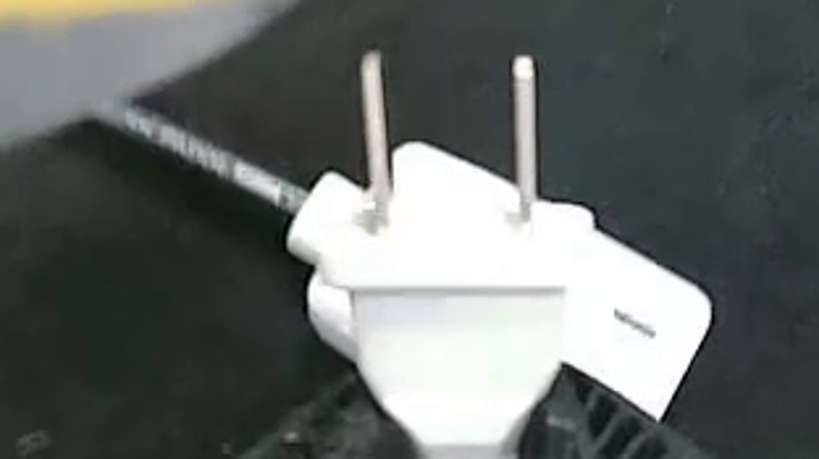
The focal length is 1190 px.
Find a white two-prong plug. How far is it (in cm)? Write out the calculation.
Position in the image: (458, 284)
Edge pixels: (352, 303), (563, 345)
Apparent size = sqrt((563 - 352)**2 + (345 - 303)**2) = 215 px
Physical size ~ 2.1 cm
Distance from the camera = focal length * physical size / apparent size = 1190 * 2.1 / 215 = 11.6 cm
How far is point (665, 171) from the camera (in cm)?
18.0
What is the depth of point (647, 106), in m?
0.181
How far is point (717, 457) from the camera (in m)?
0.172
